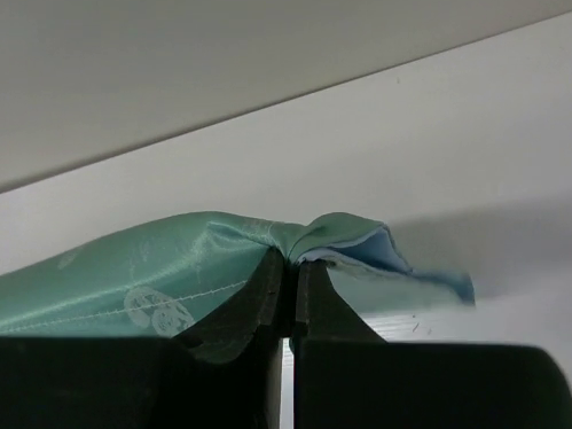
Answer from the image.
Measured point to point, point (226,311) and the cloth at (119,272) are 4.0 in apart.
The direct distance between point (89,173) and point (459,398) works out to 29.0 in.
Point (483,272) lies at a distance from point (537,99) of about 7.5 in.
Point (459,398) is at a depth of 1.2 in.
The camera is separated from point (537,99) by 17.8 in.
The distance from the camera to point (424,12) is 16.6 in.
